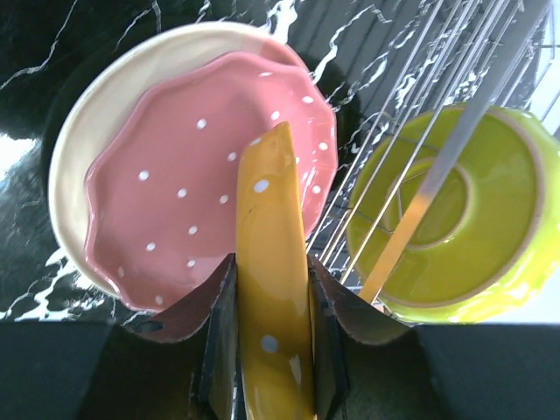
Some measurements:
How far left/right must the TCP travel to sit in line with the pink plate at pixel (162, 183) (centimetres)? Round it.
7 cm to the left
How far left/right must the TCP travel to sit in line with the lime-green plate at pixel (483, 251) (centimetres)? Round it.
14 cm to the right
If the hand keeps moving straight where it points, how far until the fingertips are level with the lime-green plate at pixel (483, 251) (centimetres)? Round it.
5 cm
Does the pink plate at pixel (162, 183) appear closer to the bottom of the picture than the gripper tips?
no
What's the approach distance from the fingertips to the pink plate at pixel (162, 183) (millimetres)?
67 mm
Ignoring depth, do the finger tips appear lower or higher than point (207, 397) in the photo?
higher
